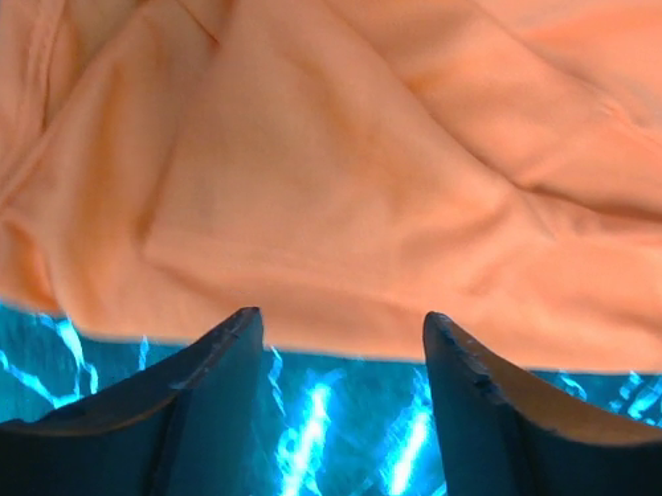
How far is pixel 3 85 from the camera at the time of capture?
0.146 meters

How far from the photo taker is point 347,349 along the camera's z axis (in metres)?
0.241

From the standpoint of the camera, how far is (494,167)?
0.731ft

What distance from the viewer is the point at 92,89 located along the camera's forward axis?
15.5 cm

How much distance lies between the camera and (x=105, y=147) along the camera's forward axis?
0.163m

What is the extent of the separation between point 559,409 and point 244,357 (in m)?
0.076

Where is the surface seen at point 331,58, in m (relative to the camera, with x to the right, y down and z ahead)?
(0.000, -0.064, 0.175)

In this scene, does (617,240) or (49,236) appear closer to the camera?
(49,236)

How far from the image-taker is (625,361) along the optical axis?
328mm

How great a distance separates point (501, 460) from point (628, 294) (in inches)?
10.74

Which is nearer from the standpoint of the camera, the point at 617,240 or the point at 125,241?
the point at 125,241

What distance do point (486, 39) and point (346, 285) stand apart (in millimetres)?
112

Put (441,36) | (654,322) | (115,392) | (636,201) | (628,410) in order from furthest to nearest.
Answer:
(628,410) > (654,322) > (636,201) > (441,36) > (115,392)

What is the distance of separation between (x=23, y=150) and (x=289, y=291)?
0.347 feet

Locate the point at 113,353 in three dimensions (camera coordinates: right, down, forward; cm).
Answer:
(-8.3, 4.1, 19.8)

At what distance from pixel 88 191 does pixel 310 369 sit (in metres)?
0.125

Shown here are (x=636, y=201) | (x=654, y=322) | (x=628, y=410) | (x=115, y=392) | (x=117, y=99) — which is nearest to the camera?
(x=115, y=392)

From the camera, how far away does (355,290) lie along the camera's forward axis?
8.86 inches

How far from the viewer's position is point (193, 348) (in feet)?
0.359

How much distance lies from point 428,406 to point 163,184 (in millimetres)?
194

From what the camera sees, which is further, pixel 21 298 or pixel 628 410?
pixel 628 410

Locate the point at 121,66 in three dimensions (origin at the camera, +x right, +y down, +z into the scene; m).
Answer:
(-0.062, -0.054, 0.155)

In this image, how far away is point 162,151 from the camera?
0.170 meters
